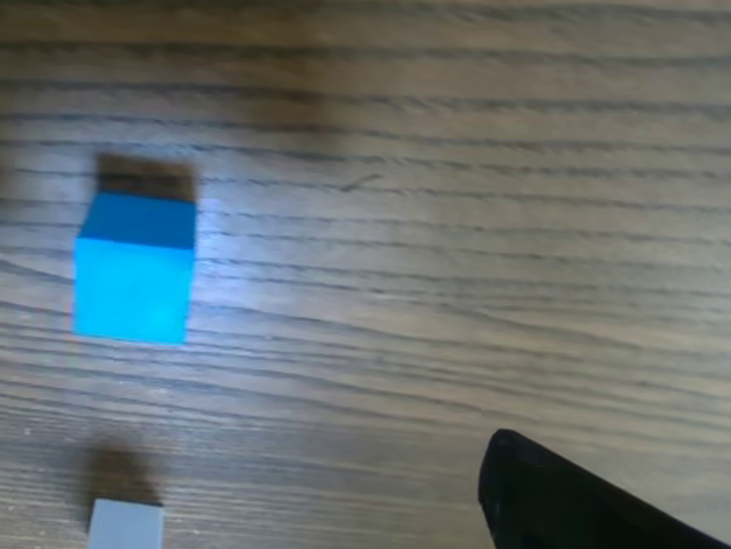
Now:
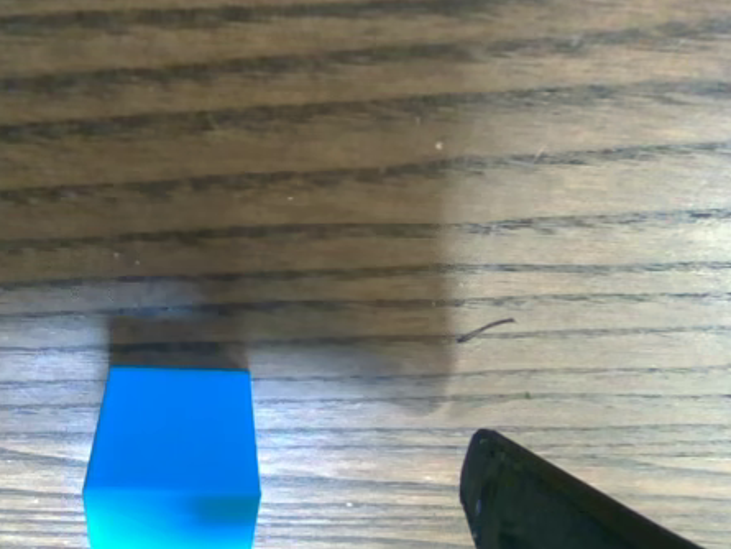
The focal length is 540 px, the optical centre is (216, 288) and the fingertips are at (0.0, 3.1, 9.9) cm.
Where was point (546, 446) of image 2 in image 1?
[411, 292]
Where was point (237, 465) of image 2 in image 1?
[181, 242]
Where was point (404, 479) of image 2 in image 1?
[310, 315]
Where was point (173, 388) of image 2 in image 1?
[141, 204]
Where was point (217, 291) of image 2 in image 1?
[177, 134]
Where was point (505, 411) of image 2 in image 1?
[380, 257]
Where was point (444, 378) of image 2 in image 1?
[336, 223]
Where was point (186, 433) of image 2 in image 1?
[148, 224]
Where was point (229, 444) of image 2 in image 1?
[177, 234]
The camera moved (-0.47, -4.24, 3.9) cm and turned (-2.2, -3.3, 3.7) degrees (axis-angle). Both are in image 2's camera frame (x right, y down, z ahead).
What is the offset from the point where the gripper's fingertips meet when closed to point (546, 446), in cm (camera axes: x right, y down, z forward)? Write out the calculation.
Same point in image 1: (411, 292)
Lens distortion: small
Corrected for the turn = (411, 292) rotated by (2.2, 3.3, -3.7) degrees = (446, 257)
Disparity in y = 257 - 446 = -189 px
Pixels from centre = 257 - 288 = -31 px
Depth = (focal length * move down - pixels from centre * move ahead) / disparity = (540 * (-4.24) - (-31) * 3.9) / (-189) = (-2289.6 - (-120.9)) / (-189) = -2168.7 / (-189) = 11.5 cm
Right of the camera = (x - centre x) * depth / focal length = (546 - 216) * 11.5 / 540 = 7.0 cm
Down from the camera = (y - centre y) * depth / focal length = (446 - 288) * 11.5 / 540 = 3.4 cm
From the fingertips = (right, down, depth) - fingertips = (7.0, 3.4, 11.5) - (0.0, 3.1, 9.9) = (7.0, 0.3, 1.6) cm
Is that point where the fingertips would close? no
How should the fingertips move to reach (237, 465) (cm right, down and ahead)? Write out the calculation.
Same point in image 1: (181, 242)
Lens distortion: small
Corrected for the turn = (181, 242) rotated by (2.2, 3.3, -3.7) degrees = (208, 223)
Disparity in y = 223 - 465 = -242 px
Pixels from centre = 223 - 288 = -65 px
Depth = (focal length * move down - pixels from centre * move ahead) / disparity = (540 * (-4.24) - (-65) * 3.9) / (-242) = (-2289.6 - (-253.5)) / (-242) = -2036.1 / (-242) = 8.4 cm
Right of the camera = (x - centre x) * depth / focal length = (237 - 216) * 8.4 / 540 = 0.3 cm
Down from the camera = (y - centre y) * depth / focal length = (465 - 288) * 8.4 / 540 = 2.8 cm
From the fingertips = (right, down, depth) - fingertips = (0.3, 2.8, 8.4) - (0.0, 3.1, 9.9) = (0.3, -0.3, -1.5) cm
Is that point where the fingertips would close? yes
